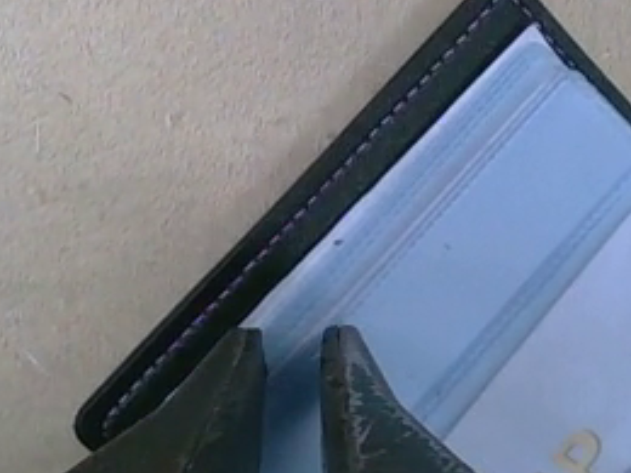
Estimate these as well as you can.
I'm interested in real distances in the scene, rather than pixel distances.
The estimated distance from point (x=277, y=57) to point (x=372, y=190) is 0.027 m.
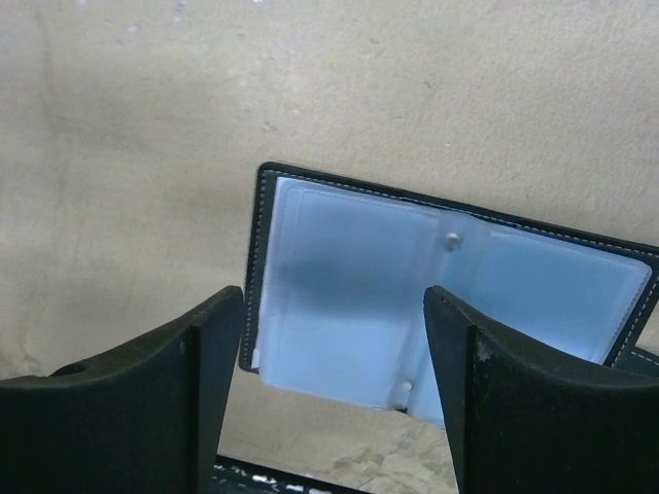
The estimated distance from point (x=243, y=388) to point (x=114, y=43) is 0.167 m.
